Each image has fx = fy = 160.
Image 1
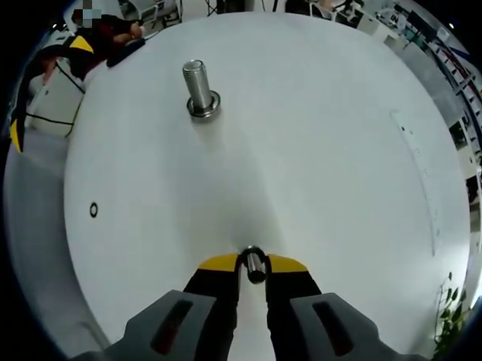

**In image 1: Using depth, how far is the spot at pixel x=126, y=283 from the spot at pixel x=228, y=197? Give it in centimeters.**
~15.3cm

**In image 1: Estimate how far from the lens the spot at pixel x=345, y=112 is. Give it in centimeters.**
~17.5cm

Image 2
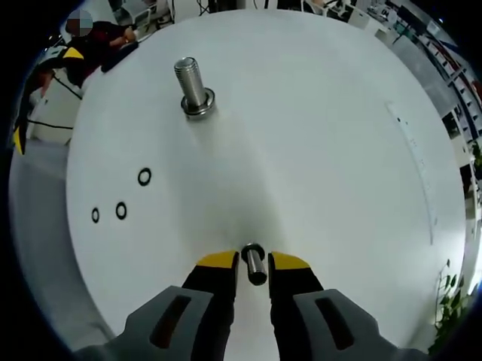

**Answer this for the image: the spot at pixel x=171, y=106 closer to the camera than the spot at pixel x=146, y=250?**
nope

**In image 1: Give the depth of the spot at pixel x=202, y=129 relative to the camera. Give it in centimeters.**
~16.5cm

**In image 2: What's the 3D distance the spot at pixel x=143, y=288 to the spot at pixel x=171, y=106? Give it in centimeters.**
~20.7cm

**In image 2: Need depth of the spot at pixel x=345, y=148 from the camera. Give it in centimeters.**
~15.3cm

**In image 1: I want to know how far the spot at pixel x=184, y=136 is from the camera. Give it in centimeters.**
~16.3cm

